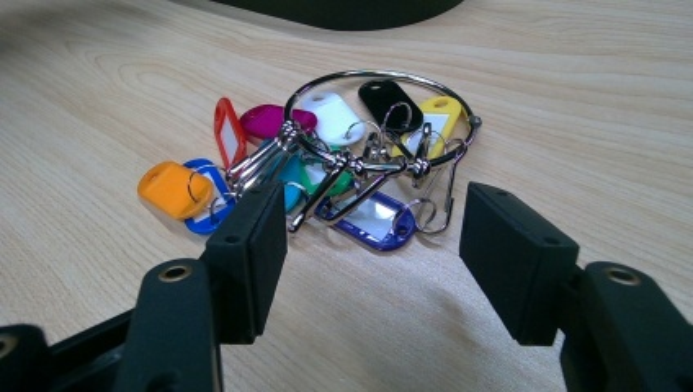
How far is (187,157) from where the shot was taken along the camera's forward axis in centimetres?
17.3

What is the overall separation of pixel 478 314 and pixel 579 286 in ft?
0.166

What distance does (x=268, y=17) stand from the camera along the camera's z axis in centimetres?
25.3

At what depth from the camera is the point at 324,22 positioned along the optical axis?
230 millimetres

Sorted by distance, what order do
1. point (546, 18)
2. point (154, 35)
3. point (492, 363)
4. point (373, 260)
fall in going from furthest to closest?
point (154, 35)
point (546, 18)
point (373, 260)
point (492, 363)

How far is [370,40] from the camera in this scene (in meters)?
0.219

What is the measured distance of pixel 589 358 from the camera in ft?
0.201

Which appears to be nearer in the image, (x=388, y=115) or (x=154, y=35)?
(x=388, y=115)

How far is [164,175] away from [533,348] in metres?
0.158

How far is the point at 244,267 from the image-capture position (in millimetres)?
68

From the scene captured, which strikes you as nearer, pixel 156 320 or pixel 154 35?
pixel 156 320

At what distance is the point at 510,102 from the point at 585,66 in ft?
0.163

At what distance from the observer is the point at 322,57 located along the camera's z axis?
21.3 centimetres

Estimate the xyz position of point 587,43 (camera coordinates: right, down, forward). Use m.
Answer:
(0.132, -0.083, 0.192)

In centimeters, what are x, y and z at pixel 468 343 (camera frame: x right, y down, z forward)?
(3.8, 4.5, 10.9)

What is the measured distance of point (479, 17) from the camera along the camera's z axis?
0.724 feet

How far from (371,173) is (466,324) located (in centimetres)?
5.8
